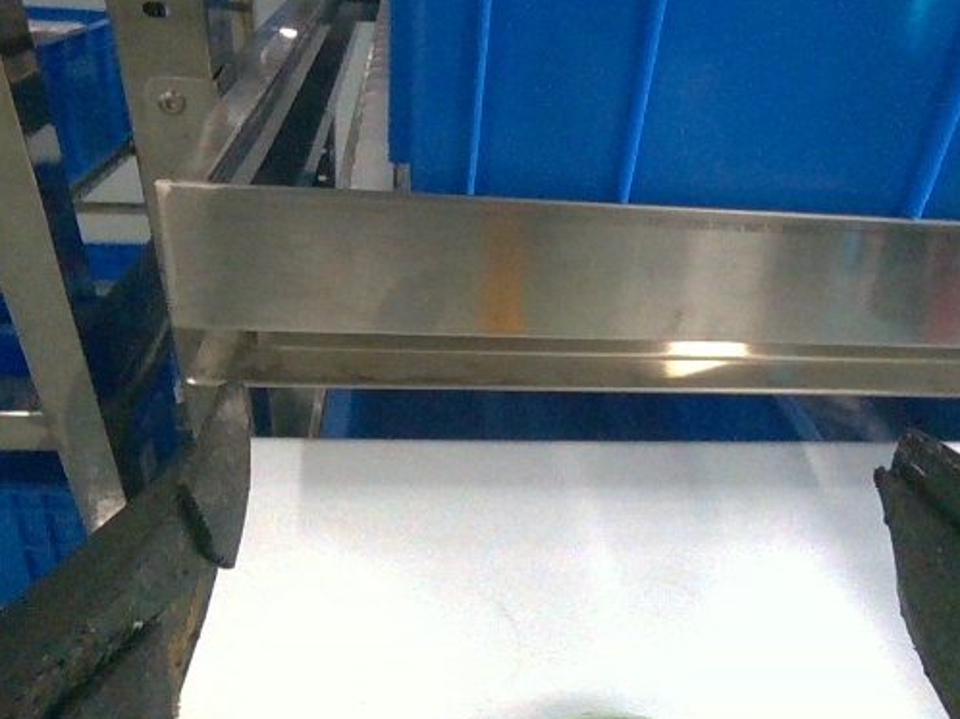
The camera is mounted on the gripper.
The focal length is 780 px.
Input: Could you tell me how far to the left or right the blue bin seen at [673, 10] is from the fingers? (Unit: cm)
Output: Right by 6.4 centimetres.
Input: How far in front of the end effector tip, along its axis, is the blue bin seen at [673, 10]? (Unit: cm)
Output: 24.0 centimetres.
